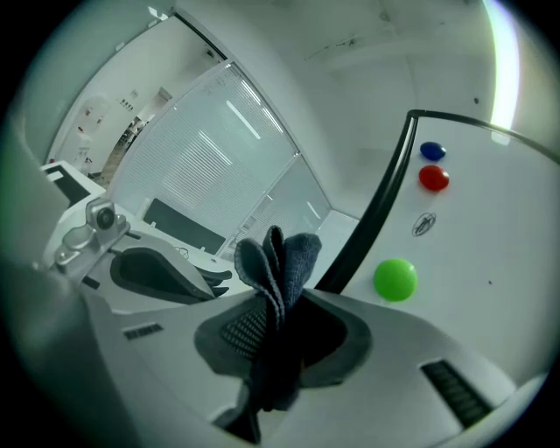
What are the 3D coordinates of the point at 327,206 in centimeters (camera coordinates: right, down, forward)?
(76.7, -32.7, 228.3)

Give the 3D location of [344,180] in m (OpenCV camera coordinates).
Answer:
(1.092, -0.801, 2.240)

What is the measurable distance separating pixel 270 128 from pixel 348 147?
59.25 inches

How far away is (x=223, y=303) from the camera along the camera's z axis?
0.070 m

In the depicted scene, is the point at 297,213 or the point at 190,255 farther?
the point at 297,213

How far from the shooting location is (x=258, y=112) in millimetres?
1088

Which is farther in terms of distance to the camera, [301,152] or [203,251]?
[301,152]

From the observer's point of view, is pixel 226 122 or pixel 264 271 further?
pixel 226 122

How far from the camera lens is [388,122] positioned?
1.395 m

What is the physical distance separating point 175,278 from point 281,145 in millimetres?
1599

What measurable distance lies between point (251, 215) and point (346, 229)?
1.496 meters

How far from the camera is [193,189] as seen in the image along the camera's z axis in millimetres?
1048

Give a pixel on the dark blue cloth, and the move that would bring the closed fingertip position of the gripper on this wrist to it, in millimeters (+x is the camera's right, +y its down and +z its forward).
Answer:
[277, 262], offset (2, -25, -10)

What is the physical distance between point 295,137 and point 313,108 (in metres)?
0.531

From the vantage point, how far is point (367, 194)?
2.015 m

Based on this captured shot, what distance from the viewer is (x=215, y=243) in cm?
136.1

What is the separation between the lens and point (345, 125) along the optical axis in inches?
68.90

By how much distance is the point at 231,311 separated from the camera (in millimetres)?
64
